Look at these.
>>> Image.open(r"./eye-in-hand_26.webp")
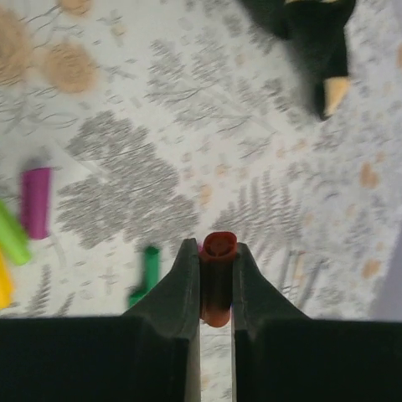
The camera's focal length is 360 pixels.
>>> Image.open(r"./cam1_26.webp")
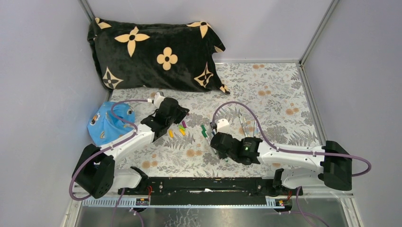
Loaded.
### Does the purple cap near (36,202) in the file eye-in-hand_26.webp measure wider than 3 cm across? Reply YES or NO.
NO

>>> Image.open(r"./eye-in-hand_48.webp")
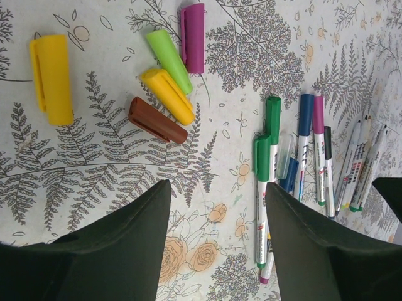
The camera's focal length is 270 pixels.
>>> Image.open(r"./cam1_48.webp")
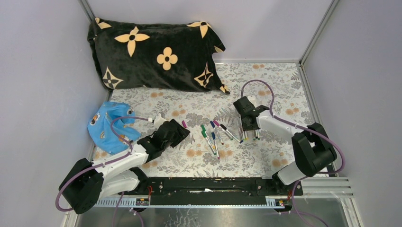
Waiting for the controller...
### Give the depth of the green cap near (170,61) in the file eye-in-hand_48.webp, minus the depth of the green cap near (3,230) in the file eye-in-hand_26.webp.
-3 cm

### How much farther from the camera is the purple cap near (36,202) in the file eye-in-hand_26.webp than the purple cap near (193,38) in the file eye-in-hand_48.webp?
3 cm

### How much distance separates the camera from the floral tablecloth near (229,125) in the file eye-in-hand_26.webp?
about 31 cm

